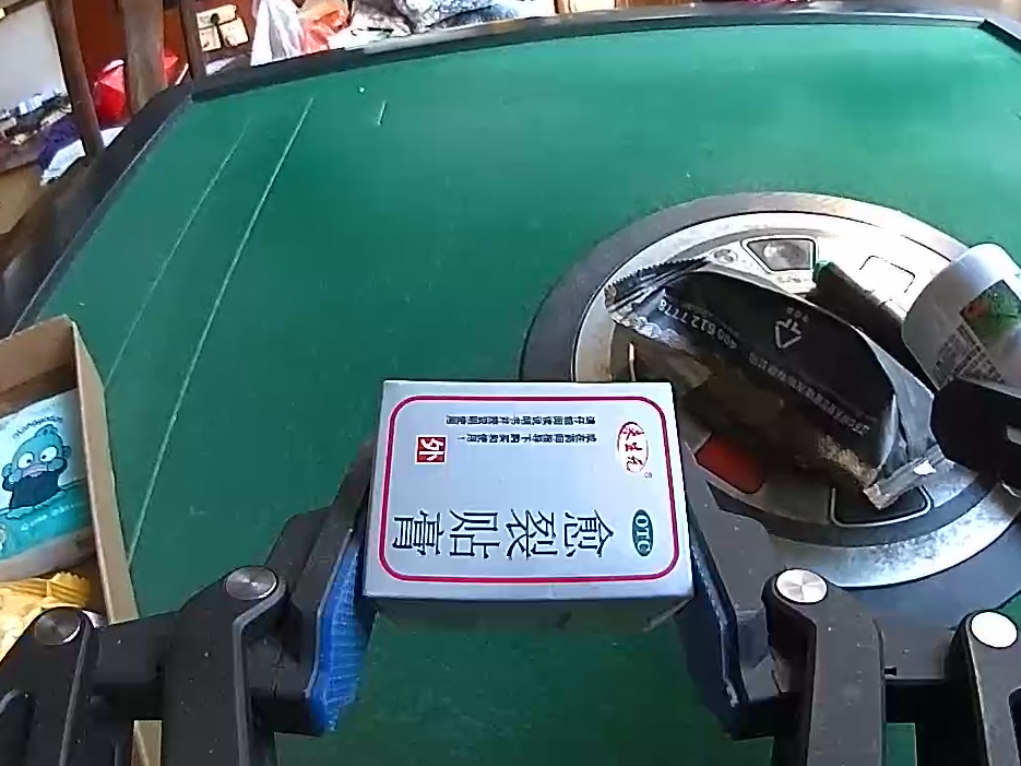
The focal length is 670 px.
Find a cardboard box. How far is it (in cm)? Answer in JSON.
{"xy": [520, 505], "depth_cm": 8.9}
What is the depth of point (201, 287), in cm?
32.5
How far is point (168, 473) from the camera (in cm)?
23.1
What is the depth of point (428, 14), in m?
1.694
